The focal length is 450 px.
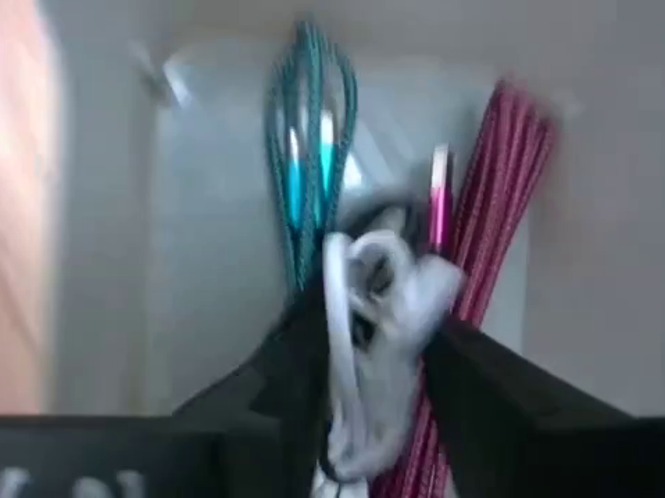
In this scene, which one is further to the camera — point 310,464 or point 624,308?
point 624,308

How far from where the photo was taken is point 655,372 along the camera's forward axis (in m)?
0.105

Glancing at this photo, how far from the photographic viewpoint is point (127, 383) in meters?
0.134

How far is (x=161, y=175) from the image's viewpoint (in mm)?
133

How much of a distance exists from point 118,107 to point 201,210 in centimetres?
4.0

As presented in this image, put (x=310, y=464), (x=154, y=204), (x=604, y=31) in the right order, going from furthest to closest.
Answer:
(x=154, y=204) → (x=604, y=31) → (x=310, y=464)

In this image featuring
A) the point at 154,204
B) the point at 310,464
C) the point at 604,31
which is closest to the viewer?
the point at 310,464

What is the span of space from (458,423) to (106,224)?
111mm

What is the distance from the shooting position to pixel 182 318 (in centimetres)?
13.4

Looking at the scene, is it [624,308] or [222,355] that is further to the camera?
[222,355]

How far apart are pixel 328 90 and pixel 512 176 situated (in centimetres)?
5.8

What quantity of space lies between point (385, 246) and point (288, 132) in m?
0.046

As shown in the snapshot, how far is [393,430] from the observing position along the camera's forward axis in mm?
98

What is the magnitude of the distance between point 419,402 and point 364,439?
17 millimetres

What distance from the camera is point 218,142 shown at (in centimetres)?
13.4

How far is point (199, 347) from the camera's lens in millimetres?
135

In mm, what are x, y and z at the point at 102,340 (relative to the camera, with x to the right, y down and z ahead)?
(-68, 27, 133)

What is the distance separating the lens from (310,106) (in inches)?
4.78

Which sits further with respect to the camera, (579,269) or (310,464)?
(579,269)

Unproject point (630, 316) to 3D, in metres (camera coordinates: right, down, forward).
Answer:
(0.076, 0.017, 0.113)

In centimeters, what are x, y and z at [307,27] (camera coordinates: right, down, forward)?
(-0.7, -6.2, 12.6)

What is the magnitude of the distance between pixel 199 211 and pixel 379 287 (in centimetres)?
6.3

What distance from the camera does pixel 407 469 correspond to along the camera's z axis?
0.122 m
